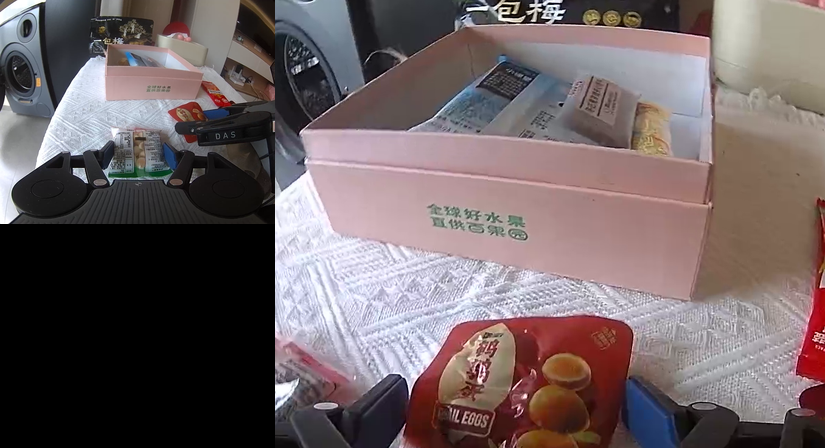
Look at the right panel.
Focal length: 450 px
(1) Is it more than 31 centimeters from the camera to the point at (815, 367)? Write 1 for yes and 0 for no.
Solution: 0
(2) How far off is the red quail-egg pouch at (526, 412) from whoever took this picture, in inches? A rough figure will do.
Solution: 5 inches
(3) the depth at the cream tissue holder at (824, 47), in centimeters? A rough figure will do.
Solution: 32 centimeters
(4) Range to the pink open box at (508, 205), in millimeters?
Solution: 188 millimeters
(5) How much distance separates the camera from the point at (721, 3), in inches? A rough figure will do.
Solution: 14 inches
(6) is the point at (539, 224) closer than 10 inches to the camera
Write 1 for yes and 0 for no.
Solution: 1
